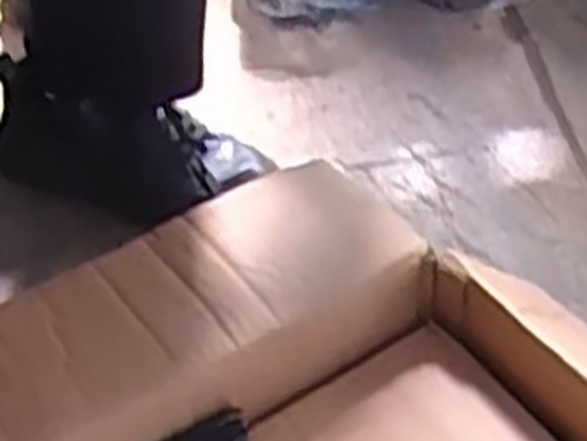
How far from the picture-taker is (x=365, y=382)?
782 mm

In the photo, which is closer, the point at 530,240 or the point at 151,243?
the point at 151,243

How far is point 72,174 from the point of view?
1031 mm

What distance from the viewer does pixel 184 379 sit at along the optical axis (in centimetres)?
71.4

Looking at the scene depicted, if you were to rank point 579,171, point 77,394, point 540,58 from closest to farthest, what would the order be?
point 77,394 → point 579,171 → point 540,58

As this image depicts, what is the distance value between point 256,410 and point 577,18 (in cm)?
64.9

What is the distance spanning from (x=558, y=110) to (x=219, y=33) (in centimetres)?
33.7

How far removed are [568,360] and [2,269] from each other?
1.643 ft

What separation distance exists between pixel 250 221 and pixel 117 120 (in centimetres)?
23.1

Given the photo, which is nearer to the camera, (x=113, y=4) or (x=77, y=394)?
(x=77, y=394)

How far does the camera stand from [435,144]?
3.473 feet

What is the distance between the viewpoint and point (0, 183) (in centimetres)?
105.4

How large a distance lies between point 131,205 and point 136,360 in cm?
31.3

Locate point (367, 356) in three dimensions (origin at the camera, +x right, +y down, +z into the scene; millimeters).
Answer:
(51, 93, 789)

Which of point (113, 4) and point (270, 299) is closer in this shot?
point (270, 299)

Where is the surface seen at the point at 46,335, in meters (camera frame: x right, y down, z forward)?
(-0.150, 0.070, 0.727)

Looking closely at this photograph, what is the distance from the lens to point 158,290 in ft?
2.479

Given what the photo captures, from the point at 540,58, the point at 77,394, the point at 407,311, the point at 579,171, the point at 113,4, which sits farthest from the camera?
the point at 540,58

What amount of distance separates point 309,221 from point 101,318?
153 millimetres

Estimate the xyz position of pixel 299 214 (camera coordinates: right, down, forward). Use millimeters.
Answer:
(5, -5, 802)

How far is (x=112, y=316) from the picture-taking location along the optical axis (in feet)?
2.445

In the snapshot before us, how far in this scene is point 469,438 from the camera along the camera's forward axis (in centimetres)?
74.4

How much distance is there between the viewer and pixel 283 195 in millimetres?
829
